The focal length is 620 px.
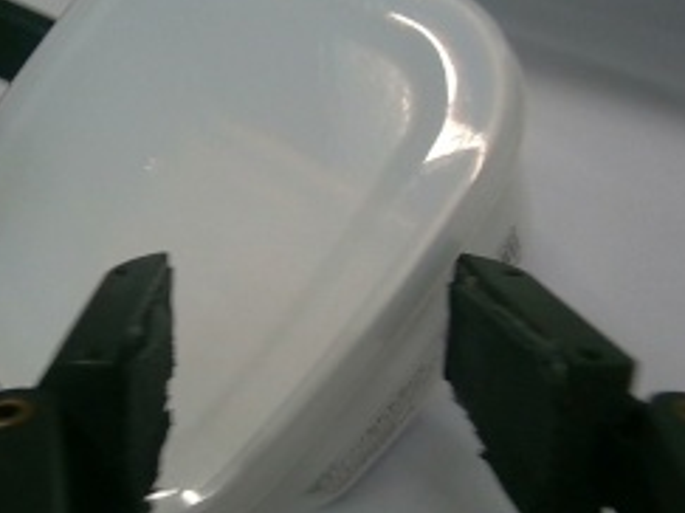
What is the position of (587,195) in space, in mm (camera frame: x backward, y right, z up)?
(-167, 62, 15)

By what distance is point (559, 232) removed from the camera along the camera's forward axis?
165mm

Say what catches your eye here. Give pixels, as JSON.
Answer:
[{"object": "container", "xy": [255, 212]}]

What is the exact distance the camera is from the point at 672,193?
160 mm

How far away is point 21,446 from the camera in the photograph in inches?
2.21

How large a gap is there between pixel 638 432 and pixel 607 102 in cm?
12.7

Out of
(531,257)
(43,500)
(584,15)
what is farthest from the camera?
(584,15)

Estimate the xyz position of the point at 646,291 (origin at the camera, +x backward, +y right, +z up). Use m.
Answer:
(-0.153, 0.070, -0.008)

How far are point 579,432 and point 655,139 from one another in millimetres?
120

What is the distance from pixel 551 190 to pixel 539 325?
0.101 meters

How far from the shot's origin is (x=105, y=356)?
0.066 metres

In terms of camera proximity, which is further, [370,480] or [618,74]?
[618,74]

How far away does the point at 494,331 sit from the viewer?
3.29 inches

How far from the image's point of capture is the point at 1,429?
0.191ft

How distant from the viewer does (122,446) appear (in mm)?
66

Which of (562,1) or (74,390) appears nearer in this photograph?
(74,390)

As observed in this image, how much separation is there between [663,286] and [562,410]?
0.314ft

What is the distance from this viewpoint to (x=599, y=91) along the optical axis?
0.178 m
